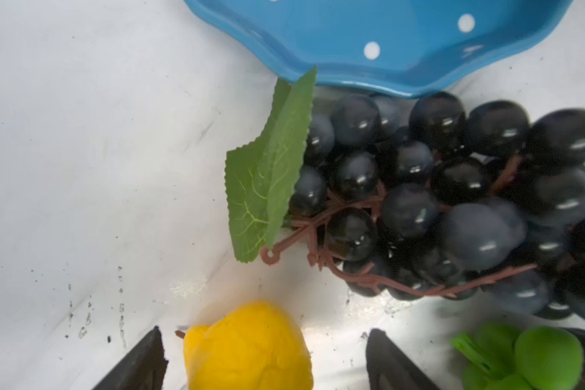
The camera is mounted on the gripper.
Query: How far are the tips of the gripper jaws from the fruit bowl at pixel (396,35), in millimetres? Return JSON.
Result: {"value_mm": 134}
